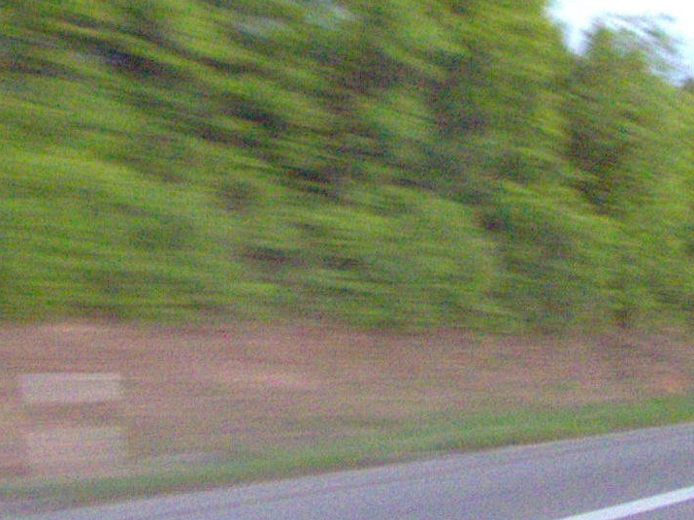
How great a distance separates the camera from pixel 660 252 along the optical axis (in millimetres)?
27669

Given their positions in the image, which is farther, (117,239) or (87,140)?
(87,140)

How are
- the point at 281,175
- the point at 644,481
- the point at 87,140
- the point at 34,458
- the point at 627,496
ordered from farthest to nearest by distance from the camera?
the point at 281,175 → the point at 87,140 → the point at 34,458 → the point at 644,481 → the point at 627,496

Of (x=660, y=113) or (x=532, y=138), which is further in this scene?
(x=660, y=113)

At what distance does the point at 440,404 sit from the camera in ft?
57.3

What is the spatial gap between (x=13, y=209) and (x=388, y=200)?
374 inches

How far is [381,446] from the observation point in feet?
39.7

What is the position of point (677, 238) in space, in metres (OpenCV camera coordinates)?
(9.70, -0.57, 29.75)

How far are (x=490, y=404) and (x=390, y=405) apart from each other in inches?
104

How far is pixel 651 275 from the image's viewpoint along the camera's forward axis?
28989 mm

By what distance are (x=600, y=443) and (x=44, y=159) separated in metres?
8.91

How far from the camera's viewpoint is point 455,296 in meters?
21.2

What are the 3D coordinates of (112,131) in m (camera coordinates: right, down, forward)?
(-3.98, -2.08, 16.15)

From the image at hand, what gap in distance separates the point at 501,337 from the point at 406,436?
9092 millimetres

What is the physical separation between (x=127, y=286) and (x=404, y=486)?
6.96 meters

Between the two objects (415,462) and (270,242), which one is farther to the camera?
(270,242)

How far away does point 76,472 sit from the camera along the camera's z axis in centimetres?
1033

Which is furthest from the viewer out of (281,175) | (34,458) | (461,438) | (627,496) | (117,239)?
(281,175)

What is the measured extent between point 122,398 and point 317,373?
14.1 feet

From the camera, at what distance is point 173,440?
12.6 m

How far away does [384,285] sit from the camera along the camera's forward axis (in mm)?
19370

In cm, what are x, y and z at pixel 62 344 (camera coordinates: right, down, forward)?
(-412, 118, 1358)

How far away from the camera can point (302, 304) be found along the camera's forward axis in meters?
18.2
